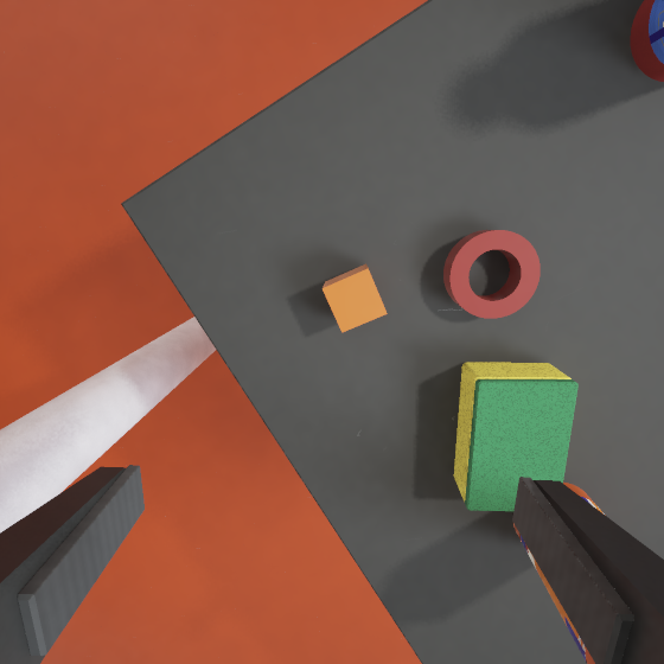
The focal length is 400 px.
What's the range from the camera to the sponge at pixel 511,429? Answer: 255 mm
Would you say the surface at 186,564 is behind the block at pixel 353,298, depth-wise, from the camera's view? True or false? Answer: True
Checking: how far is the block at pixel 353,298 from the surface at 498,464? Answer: 143 mm
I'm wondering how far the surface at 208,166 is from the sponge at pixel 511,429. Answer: 257 mm
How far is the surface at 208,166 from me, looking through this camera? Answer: 259 mm
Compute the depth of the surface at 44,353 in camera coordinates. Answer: 1268 mm
